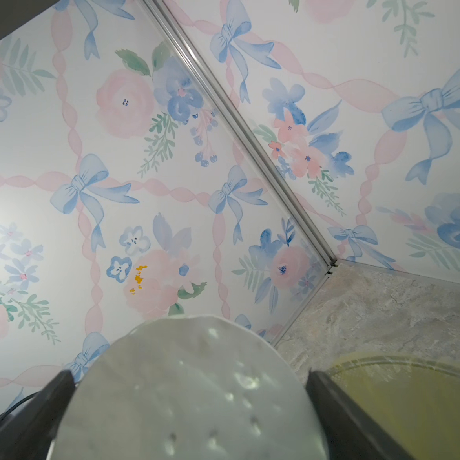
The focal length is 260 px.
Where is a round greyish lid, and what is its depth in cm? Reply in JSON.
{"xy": [210, 414], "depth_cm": 7.4}
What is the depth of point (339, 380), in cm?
30.0
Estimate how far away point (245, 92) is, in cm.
63.5
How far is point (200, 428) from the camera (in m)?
0.072
